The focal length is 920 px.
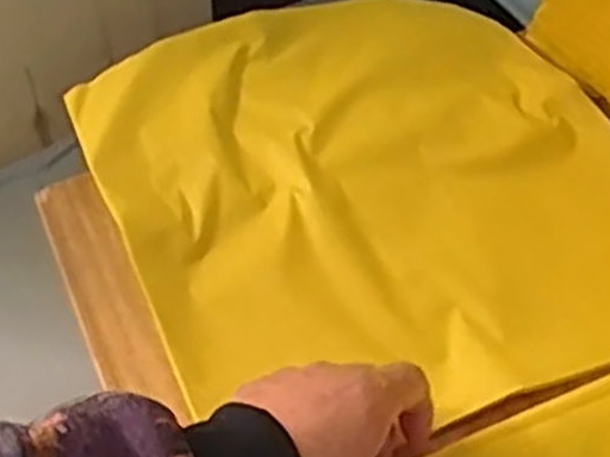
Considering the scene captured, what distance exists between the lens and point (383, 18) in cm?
64.6

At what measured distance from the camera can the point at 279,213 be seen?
0.536 m

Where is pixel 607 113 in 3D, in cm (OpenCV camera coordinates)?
(17.9, -7.0, 58.3)

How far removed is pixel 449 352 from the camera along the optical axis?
0.489 meters

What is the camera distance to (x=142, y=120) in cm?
56.9

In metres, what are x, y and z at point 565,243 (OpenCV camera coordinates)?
(0.140, 0.008, 0.531)

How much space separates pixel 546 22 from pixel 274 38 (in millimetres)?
175

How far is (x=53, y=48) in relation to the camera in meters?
1.071

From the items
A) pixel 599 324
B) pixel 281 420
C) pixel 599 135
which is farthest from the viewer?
pixel 599 135

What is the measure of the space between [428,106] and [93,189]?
0.712 ft

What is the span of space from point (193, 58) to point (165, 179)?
0.360ft

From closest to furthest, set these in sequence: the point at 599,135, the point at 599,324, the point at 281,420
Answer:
the point at 281,420 < the point at 599,324 < the point at 599,135

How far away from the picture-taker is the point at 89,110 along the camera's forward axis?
0.585 meters

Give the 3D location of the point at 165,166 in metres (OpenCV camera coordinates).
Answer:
(-0.085, -0.038, 0.545)

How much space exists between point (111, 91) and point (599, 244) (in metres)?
0.309

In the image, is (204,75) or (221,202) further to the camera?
(204,75)

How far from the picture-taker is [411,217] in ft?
1.784

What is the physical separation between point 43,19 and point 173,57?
0.508 meters

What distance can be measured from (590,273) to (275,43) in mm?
252

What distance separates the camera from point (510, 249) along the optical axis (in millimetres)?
529

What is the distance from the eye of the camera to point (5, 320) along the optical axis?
41.32 inches

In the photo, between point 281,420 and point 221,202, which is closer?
point 281,420
